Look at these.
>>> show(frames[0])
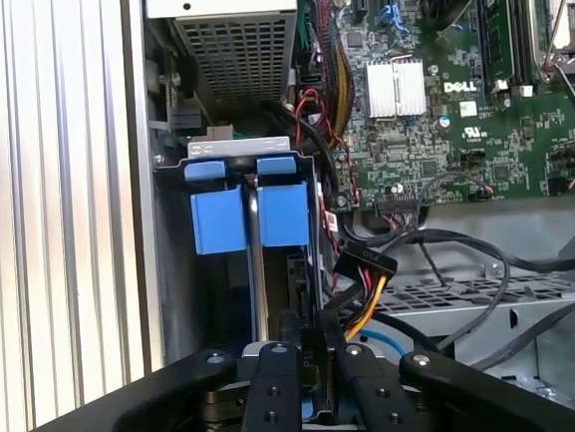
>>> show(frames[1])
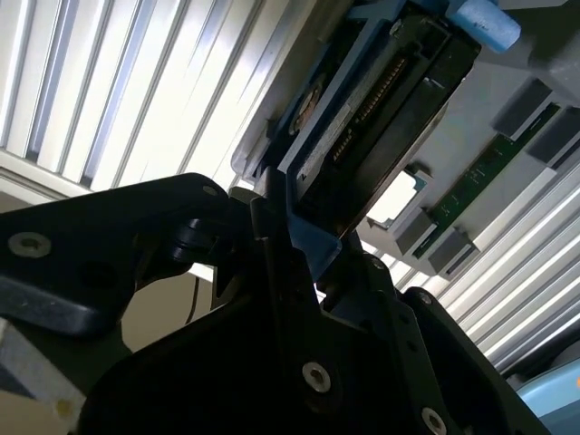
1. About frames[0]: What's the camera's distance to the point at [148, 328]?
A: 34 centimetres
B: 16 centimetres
B
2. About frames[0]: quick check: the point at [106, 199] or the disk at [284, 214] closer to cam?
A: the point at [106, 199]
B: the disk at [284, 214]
B
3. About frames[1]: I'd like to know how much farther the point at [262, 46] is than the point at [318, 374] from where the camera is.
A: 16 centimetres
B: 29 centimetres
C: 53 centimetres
A
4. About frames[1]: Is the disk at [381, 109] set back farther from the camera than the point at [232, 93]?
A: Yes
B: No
B
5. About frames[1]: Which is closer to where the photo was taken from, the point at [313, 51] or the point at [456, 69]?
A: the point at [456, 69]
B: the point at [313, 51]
A
